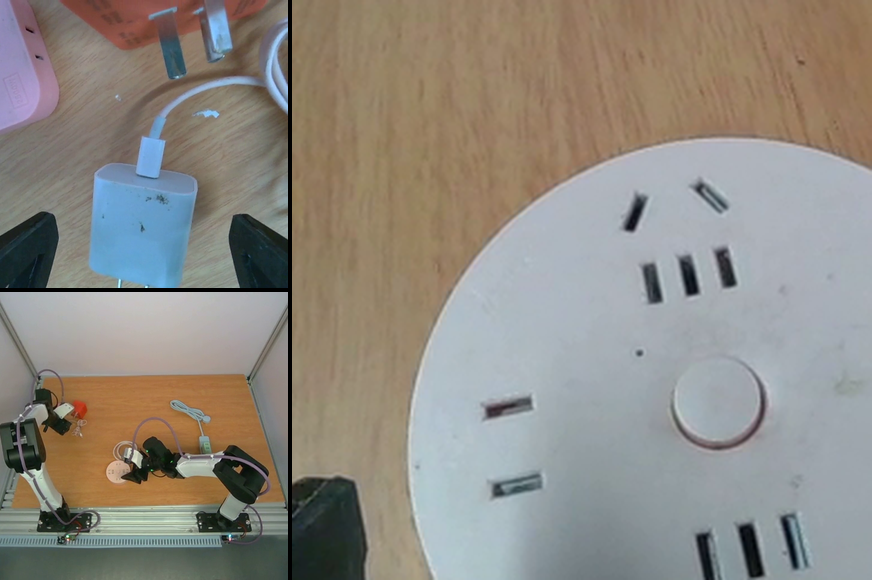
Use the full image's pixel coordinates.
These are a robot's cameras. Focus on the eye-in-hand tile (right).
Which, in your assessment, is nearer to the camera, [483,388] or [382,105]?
[483,388]

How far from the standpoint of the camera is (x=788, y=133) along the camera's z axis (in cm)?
19.1

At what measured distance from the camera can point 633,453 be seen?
0.138 metres

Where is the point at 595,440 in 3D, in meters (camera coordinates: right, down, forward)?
(0.002, 0.023, 0.140)

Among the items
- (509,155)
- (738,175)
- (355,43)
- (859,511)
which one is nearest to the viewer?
(859,511)

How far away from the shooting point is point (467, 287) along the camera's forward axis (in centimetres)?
15.6

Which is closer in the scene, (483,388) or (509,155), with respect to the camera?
(483,388)

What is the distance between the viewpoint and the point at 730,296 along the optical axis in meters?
0.145

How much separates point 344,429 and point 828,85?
127 millimetres

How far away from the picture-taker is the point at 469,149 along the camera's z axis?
0.205 metres

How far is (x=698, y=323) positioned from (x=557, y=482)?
33 mm

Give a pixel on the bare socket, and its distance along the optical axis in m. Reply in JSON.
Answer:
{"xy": [727, 424], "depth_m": 0.136}

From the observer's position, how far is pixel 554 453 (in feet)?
0.460

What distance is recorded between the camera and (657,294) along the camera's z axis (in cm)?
14.8

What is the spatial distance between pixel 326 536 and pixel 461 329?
0.065 m

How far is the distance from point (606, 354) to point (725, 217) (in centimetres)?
3.2

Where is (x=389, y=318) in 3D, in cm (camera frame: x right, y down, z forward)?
(-4.0, 0.6, 19.0)

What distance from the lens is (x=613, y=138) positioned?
199mm
